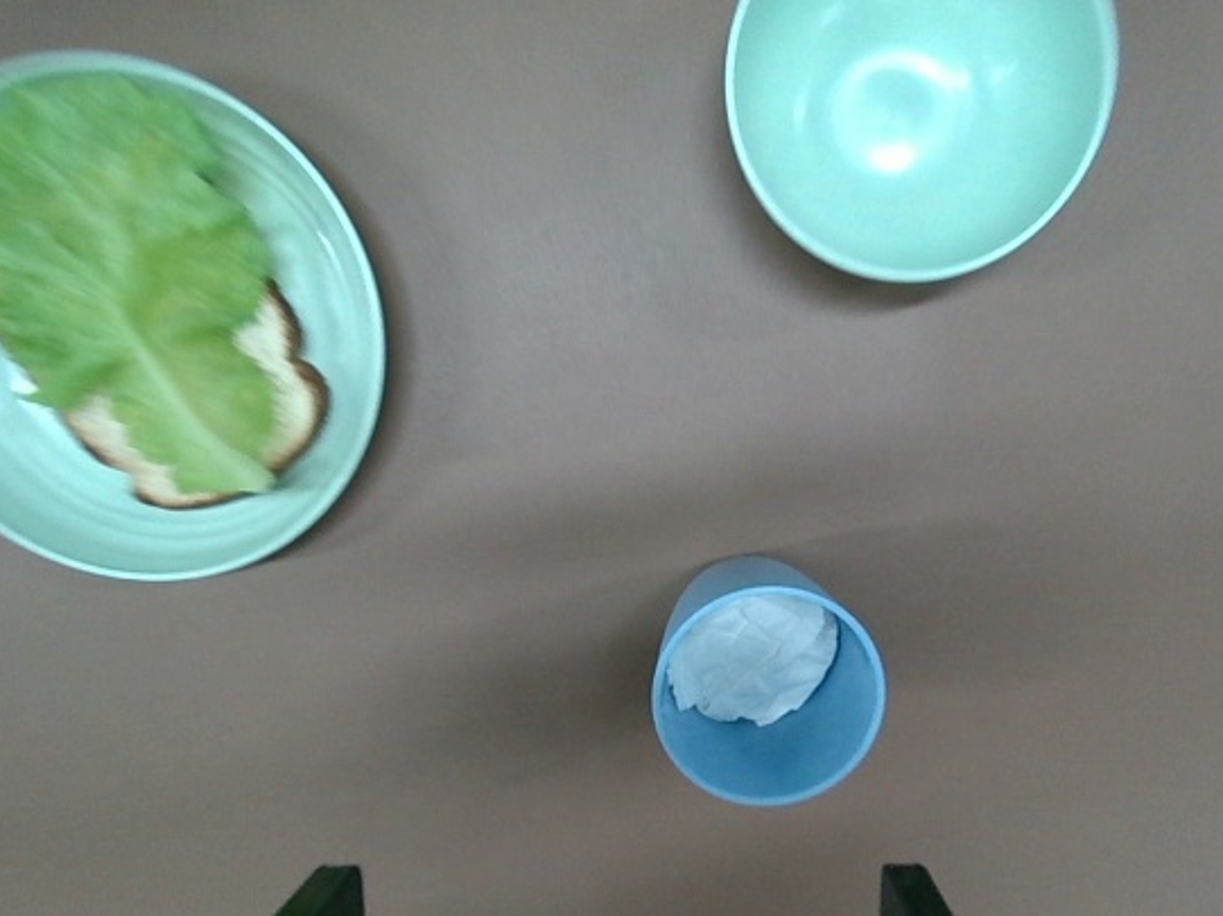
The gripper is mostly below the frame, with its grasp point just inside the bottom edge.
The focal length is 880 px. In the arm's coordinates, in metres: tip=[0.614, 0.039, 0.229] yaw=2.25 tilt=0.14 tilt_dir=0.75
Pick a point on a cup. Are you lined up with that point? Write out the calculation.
Cup: at (781, 763)
Spot straight below the gripper: (652, 575)
Error right in the image ≈ 0.048 m
Error up in the image ≈ -0.055 m
Image right, in the arm's axes = (cos(yaw), sin(yaw)) = (cos(2.25), sin(2.25)) = (-0.628, 0.778)
Image up, in the arm's axes = (-sin(yaw), cos(yaw)) = (-0.778, -0.628)
Move = error right · image right + error up · image up = 0.048 · (-0.628, 0.778) + (-0.055) · (-0.778, -0.628) = (0.013, 0.072) m
New position = tip + move = (0.614, 0.039) + (0.013, 0.072) = (0.627, 0.111) m
Distance to move = √(0.013² + 0.072²) = 0.073 m
Lined up (within 0.02 m)? 0.073 ≥ 0.02, so no
